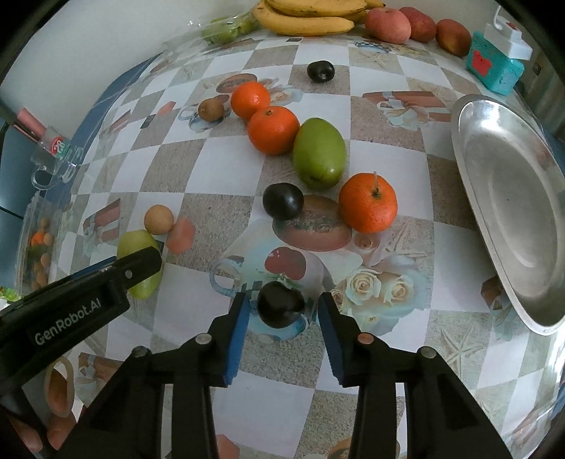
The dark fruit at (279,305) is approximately 1.0 inches in width.
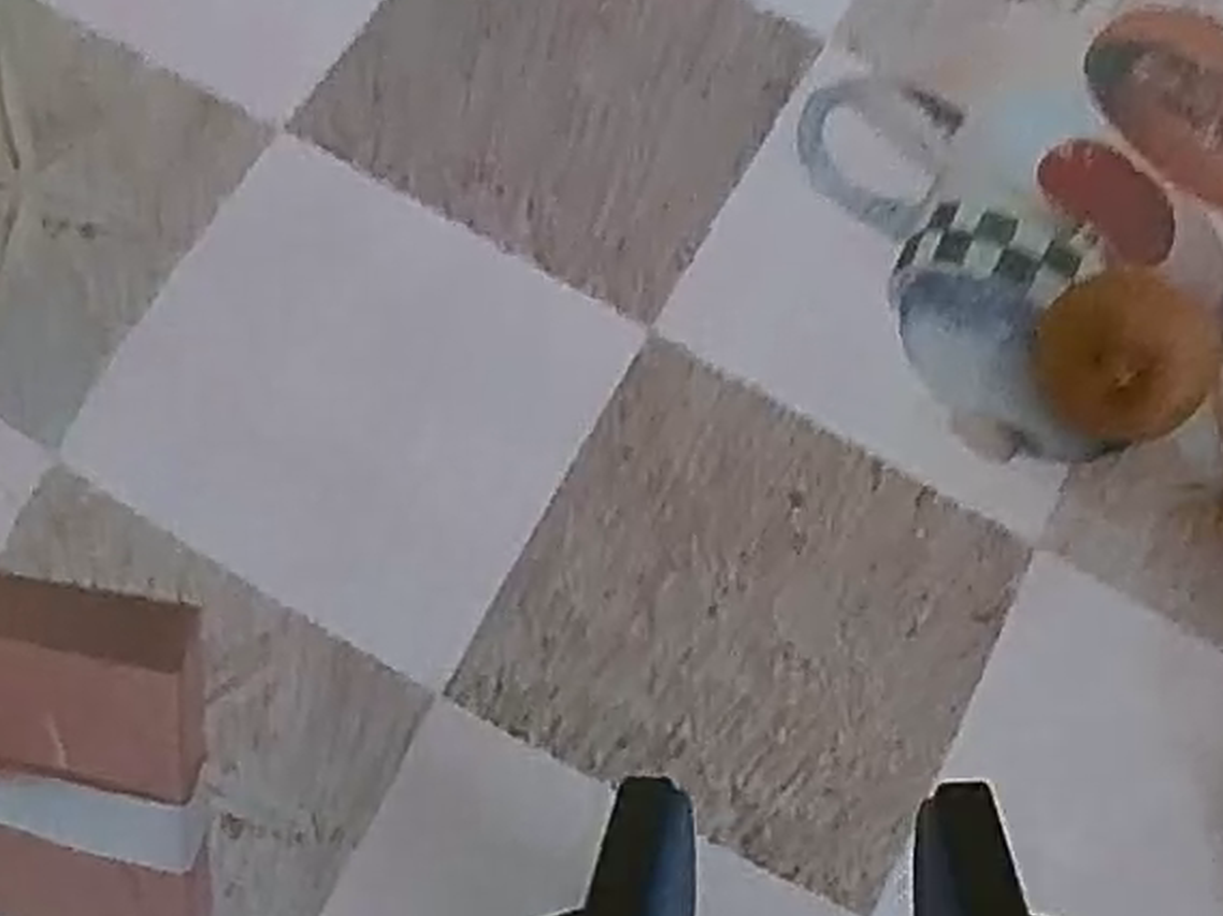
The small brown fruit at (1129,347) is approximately 1.0 inches in width.
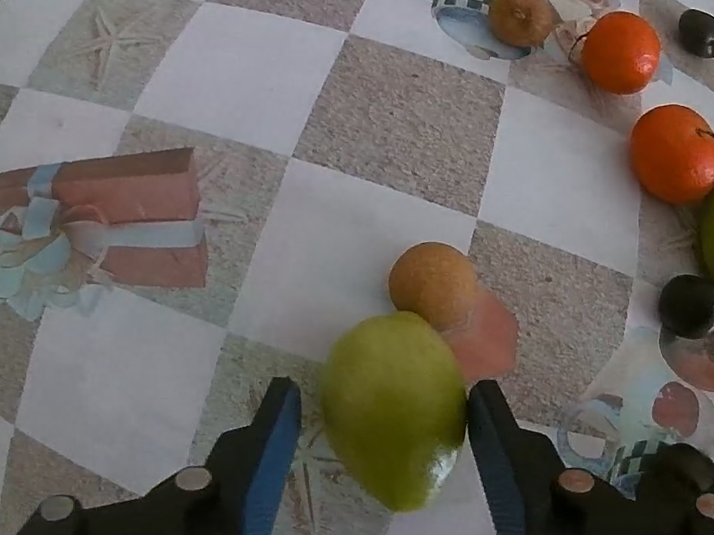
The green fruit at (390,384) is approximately 1.4 inches in width.
